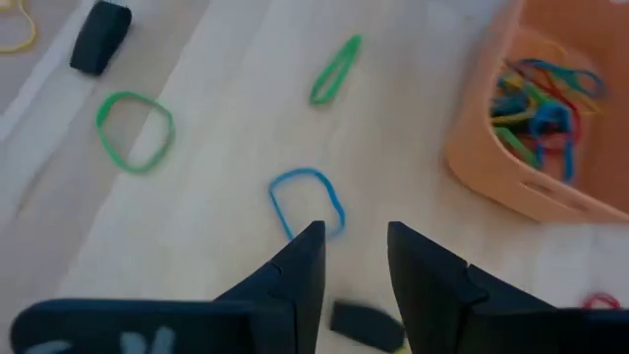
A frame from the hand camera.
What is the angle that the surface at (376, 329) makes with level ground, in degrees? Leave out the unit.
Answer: 5
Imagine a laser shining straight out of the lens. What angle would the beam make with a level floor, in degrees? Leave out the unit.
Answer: 72
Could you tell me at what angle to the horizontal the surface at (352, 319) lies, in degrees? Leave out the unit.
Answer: 17
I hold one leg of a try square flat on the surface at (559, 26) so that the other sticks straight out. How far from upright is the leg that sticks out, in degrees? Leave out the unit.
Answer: 89
